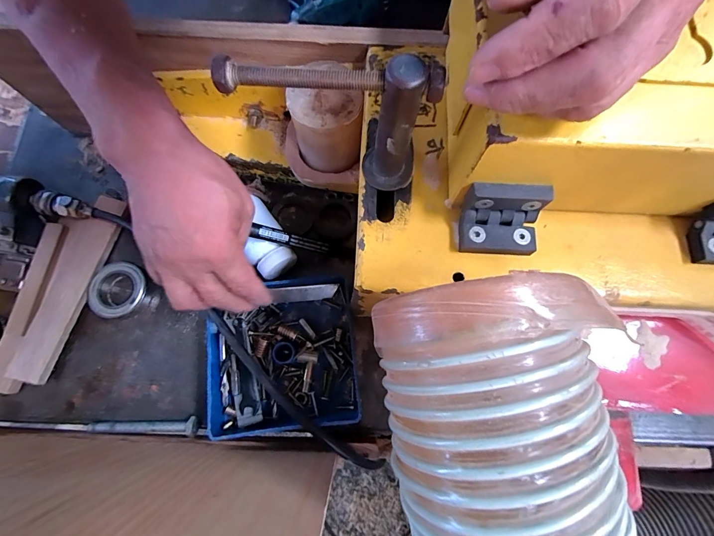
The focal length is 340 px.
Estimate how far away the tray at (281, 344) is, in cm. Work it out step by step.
Edges: (282, 281), (282, 432)
True span ≈ 14.8 cm
Apparent span = 432 - 281 = 151 px
Depth = focal length · true span / apparent span = 340 · 14.8 / 151 = 33.3 cm
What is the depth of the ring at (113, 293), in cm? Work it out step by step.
Edges: (87, 290), (146, 290)
True span ≈ 6.2 cm
Apparent span = 146 - 87 = 59 px
Depth = focal length · true span / apparent span = 340 · 6.2 / 59 = 35.7 cm
